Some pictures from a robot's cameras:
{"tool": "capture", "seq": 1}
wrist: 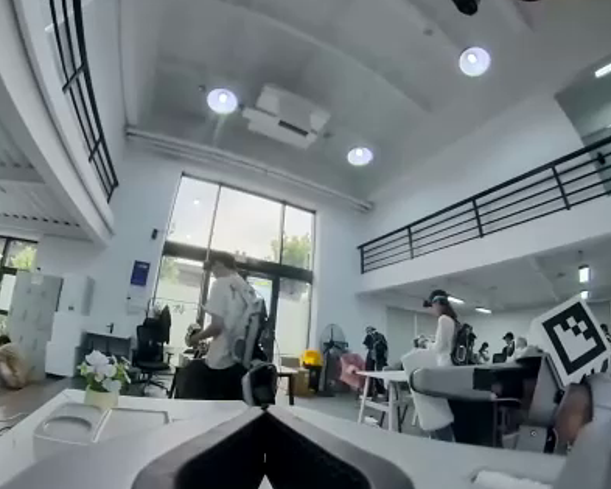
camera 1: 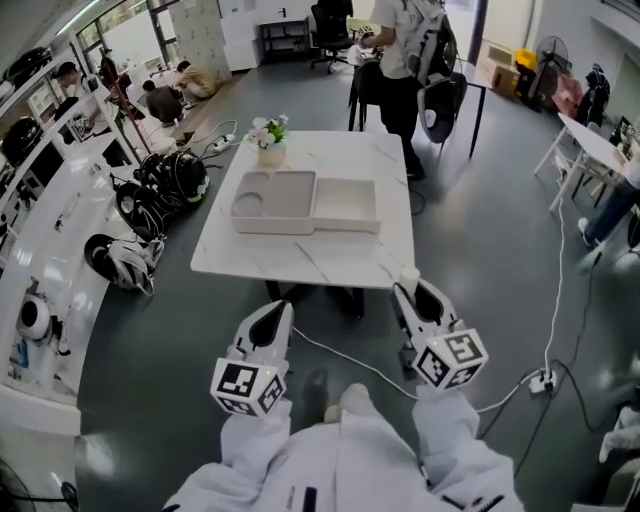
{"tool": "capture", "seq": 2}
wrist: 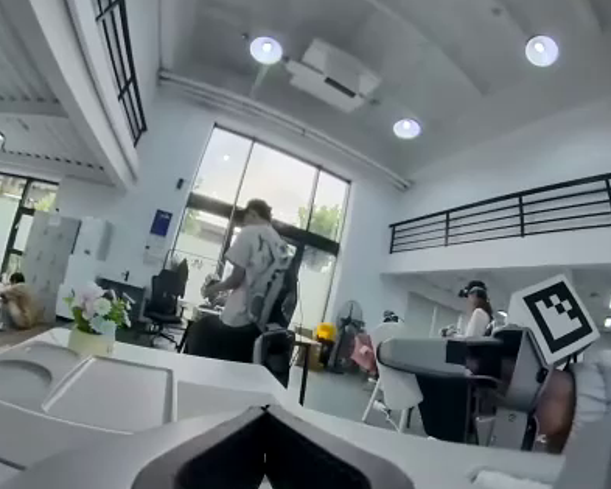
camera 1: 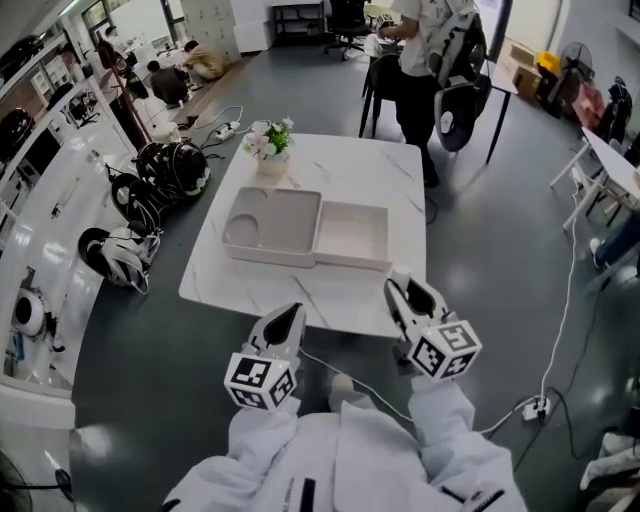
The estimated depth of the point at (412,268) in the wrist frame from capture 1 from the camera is 4.82 meters.
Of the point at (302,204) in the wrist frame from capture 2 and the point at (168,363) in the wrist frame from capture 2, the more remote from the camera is the point at (302,204) in the wrist frame from capture 2.
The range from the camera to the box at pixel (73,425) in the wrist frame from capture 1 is 0.22 meters.
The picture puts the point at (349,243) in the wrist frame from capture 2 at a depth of 5.33 meters.
